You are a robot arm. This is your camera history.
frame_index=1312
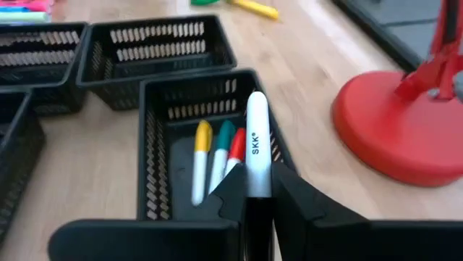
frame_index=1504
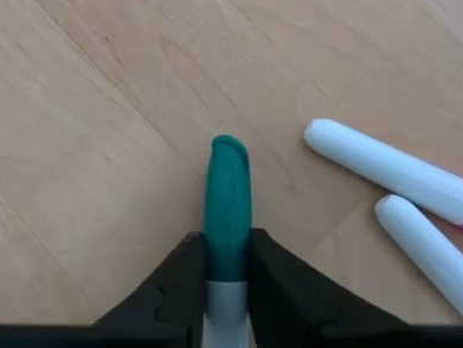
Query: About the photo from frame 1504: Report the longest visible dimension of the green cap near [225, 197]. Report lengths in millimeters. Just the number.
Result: 35
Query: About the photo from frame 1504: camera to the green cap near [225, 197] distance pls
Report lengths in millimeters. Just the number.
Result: 93
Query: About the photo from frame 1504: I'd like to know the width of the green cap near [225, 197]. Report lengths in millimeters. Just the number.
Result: 12
